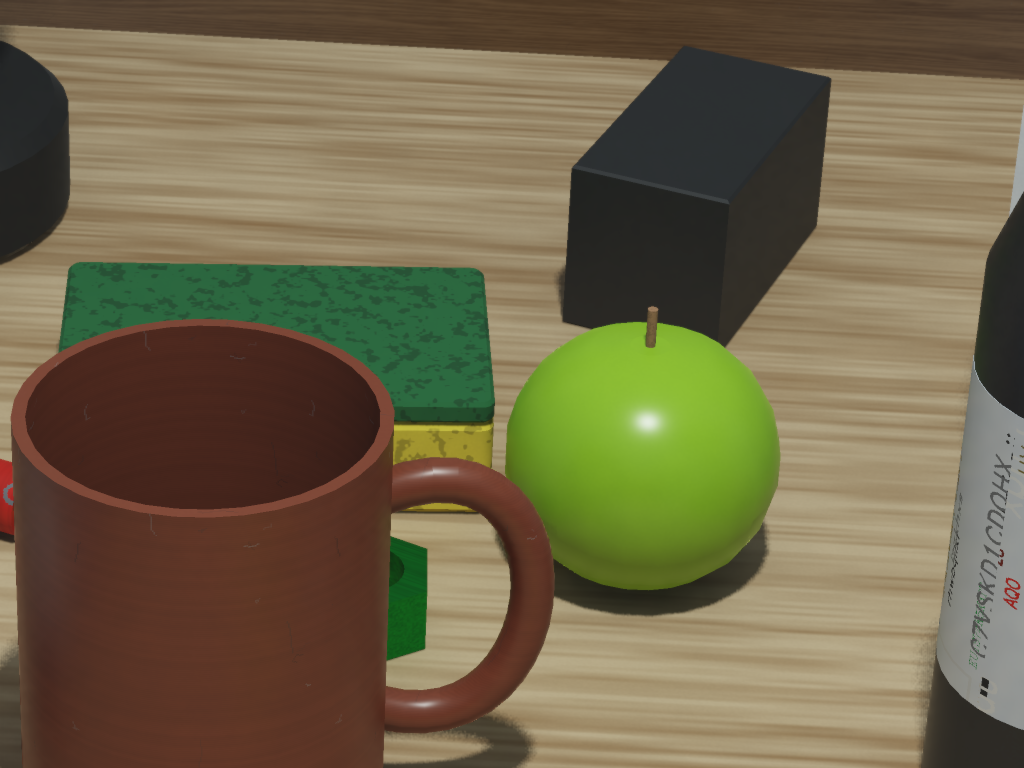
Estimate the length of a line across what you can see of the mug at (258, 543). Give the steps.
True size ≈ 11.5 cm
Endpoints: (15, 543), (549, 543)
Size in the image = 549 - 15 = 534 px
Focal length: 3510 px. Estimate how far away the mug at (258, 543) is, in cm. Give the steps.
Depth = focal length · true size / size in the image = 3510 · 11.5 / 534 = 75.6 cm
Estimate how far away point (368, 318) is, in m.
0.918
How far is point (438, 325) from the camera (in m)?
0.917
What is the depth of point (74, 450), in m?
0.771
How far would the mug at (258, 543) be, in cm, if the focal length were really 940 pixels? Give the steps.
Depth = focal length · true size / size in the image = 940 · 11.5 / 534 = 20.2 cm
